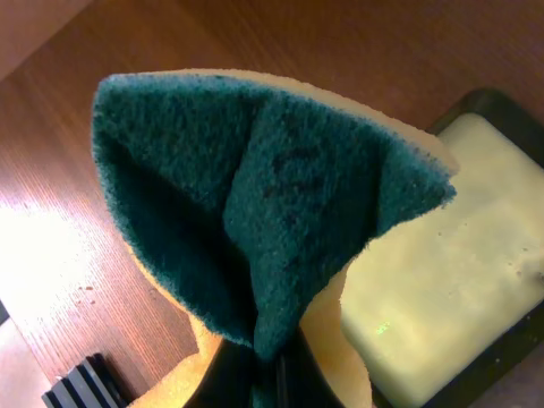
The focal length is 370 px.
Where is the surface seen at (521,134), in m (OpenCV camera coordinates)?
(0.242, -0.068, 0.356)

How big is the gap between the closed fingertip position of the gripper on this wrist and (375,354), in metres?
0.29

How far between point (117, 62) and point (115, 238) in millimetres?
214

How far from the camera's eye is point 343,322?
351 mm

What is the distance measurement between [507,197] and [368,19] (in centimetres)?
24.0

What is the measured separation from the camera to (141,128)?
0.07 m

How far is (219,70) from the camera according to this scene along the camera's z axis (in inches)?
16.62

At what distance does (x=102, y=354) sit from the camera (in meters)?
0.38

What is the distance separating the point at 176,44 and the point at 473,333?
441 millimetres

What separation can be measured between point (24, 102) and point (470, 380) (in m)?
0.57

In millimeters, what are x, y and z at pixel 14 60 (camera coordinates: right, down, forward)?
(-323, -179, 453)

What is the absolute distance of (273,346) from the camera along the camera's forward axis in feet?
0.24

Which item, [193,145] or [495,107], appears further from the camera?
[495,107]

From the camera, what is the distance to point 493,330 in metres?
0.33

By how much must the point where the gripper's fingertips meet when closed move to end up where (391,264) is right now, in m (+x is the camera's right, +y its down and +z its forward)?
(0.117, 0.024, 0.260)

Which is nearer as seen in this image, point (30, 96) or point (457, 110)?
point (457, 110)

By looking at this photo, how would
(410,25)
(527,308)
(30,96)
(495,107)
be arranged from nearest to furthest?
(527,308) → (495,107) → (410,25) → (30,96)

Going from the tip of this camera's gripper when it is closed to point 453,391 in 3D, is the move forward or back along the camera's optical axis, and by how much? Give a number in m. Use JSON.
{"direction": "forward", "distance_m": 0.223}

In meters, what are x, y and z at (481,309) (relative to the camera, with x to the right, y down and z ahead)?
(0.192, 0.097, 0.337)

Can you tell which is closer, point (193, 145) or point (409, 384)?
point (193, 145)

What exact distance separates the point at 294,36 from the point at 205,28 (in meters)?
0.11

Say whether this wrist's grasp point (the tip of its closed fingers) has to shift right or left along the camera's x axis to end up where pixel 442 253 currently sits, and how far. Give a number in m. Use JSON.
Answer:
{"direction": "right", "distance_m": 0.164}

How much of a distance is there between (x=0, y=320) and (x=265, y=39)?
1327 mm

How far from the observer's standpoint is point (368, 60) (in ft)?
1.32

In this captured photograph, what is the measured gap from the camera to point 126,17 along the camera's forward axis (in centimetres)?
45.4

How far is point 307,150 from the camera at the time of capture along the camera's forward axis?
0.07 meters

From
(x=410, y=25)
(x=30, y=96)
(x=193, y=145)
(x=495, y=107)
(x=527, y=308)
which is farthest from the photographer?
(x=30, y=96)
